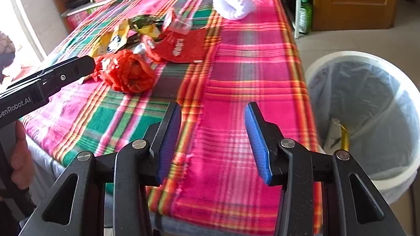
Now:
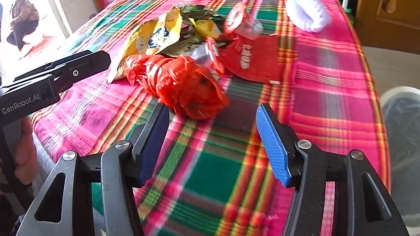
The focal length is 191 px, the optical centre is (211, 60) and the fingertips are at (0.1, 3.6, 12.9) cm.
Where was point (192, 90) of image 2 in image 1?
[128, 70]
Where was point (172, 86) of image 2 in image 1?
[116, 69]
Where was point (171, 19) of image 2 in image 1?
[122, 29]
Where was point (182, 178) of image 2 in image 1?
[128, 135]
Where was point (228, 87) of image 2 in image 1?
[163, 70]
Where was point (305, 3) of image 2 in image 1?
out of view
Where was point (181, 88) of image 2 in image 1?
[121, 70]
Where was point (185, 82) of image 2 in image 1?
[123, 65]
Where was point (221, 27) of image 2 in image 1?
[161, 29]
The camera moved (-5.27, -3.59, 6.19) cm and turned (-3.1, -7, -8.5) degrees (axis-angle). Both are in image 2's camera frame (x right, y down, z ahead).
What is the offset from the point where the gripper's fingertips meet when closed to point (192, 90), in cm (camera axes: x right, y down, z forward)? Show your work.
In image 1: (128, 70)
Lens distortion: small
Without the rotation = (128, 70) rotated by (3.1, 7, 8.5) degrees = (155, 49)
Parallax in y = 49 - 90 = -41 px
Pixels from centre = 49 - 60 = -11 px
Depth = (focal length · move down - pixels from centre · move ahead) / parallax = (191 · (-3.59) - (-11) · 6.19) / (-41) = (-685.69 - (-68.09)) / (-41) = -617.6 / (-41) = 15.1 cm
Right of the camera = (x - centre x) · depth / focal length = (192 - 211) · 15.1 / 191 = -1.5 cm
Down from the camera = (y - centre y) · depth / focal length = (90 - 60) · 15.1 / 191 = 2.4 cm
Offset = (right, down, depth) - fingertips = (-1.5, 2.4, 15.1) - (0.1, 3.6, 12.9) = (-1.6, -1.2, 2.2) cm
Between the fingers? no
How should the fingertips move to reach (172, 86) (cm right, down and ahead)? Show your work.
In image 1: (116, 69)
Lens distortion: large, but it has little effect on this depth
Without the rotation = (116, 69) rotated by (3.1, 7, 8.5) degrees = (144, 47)
Parallax in y = 47 - 86 = -39 px
Pixels from centre = 47 - 60 = -13 px
Depth = (focal length · move down - pixels from centre · move ahead) / parallax = (191 · (-3.59) - (-13) · 6.19) / (-39) = (-685.69 - (-80.47)) / (-39) = -605.22 / (-39) = 15.5 cm
Right of the camera = (x - centre x) · depth / focal length = (172 - 211) · 15.5 / 191 = -3.2 cm
Down from the camera = (y - centre y) · depth / focal length = (86 - 60) · 15.5 / 191 = 2.1 cm
Offset = (right, down, depth) - fingertips = (-3.2, 2.1, 15.5) - (0.1, 3.6, 12.9) = (-3.3, -1.5, 2.6) cm
Between the fingers? no
